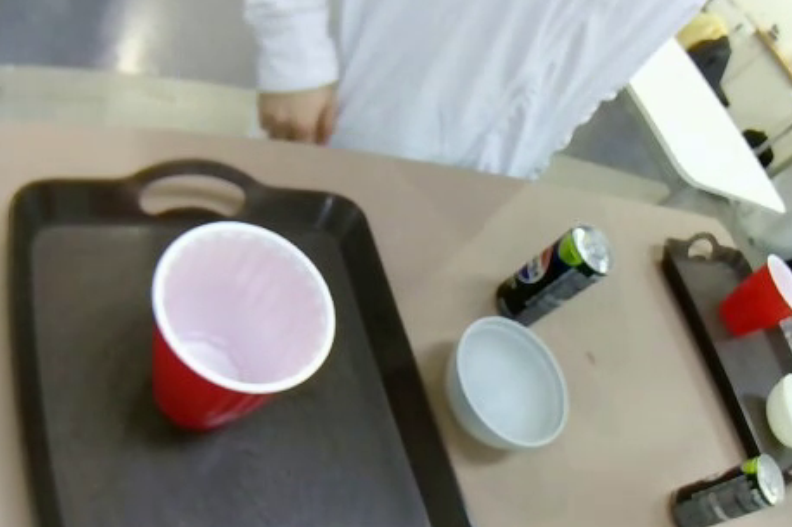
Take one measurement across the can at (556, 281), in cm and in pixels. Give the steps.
Actual size ≈ 4.8 cm
Endpoints: (539, 254), (568, 299)
Size in pixels = √((568 − 539)² + (299 − 254)²) = 54 px
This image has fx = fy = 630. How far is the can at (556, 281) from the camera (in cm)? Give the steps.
Depth = focal length × actual size / size in pixels = 630 × 4.8 / 54 = 56.0 cm
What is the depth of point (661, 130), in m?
1.25
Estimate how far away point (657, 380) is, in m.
0.72
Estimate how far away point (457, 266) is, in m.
0.59
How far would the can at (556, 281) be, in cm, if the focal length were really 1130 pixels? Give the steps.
Depth = focal length × actual size / size in pixels = 1130 × 4.8 / 54 = 100.4 cm
